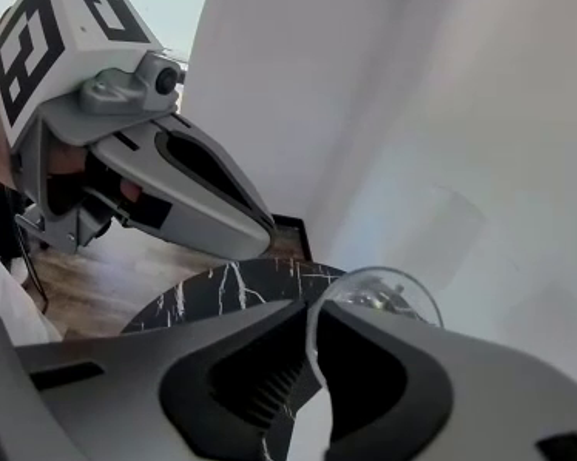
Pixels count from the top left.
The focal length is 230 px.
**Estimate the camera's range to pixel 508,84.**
39.9 centimetres

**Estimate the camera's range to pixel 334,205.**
144.1 centimetres

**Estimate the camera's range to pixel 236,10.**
93.0 centimetres

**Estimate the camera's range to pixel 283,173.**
165.3 centimetres

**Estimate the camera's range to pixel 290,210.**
188.0 centimetres

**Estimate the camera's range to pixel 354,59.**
114.8 centimetres

